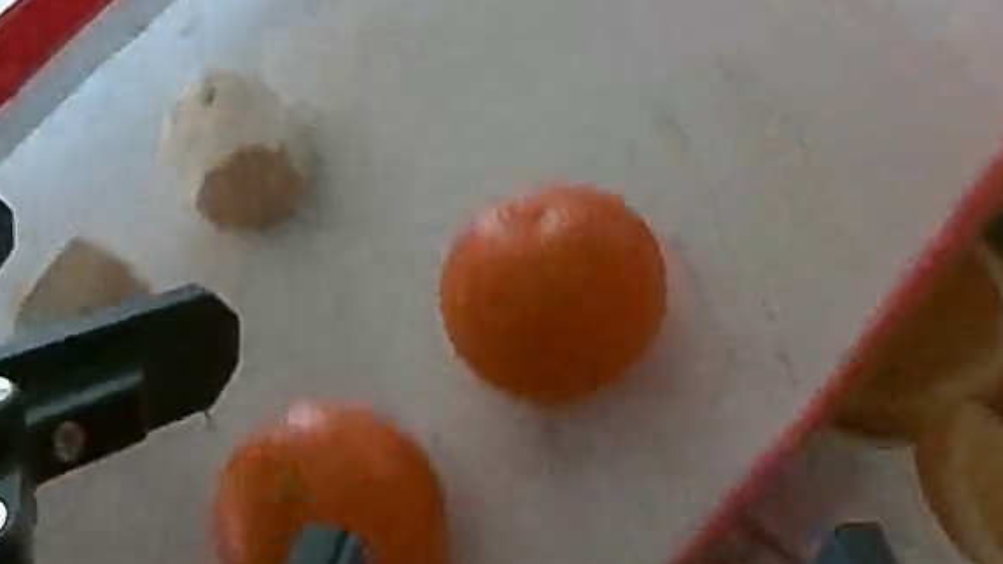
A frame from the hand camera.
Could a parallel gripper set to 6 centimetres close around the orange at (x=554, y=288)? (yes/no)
yes
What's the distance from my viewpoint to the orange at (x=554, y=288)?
16.1 centimetres
